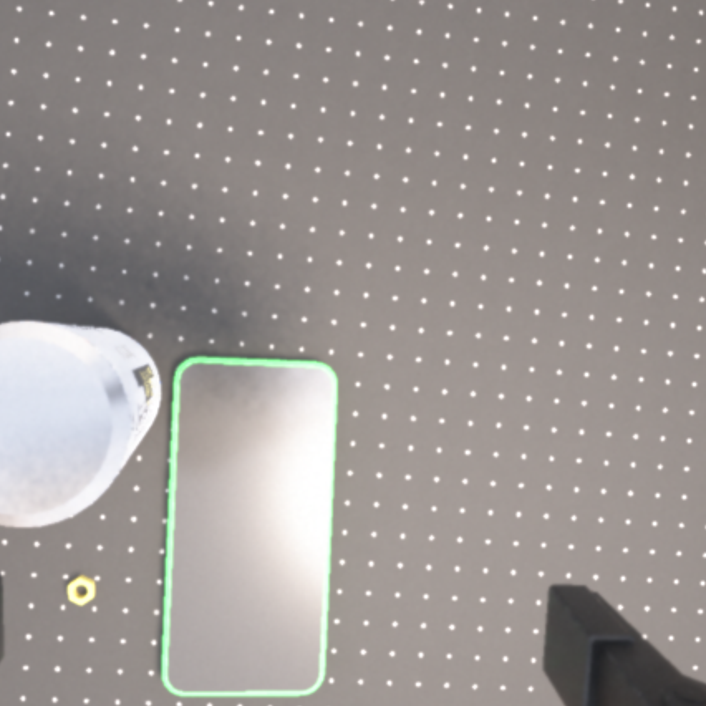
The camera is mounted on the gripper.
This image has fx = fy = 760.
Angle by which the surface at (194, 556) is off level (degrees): 0
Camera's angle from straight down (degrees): 11
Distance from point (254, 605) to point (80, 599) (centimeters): 7.3
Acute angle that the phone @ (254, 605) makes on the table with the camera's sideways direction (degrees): 87
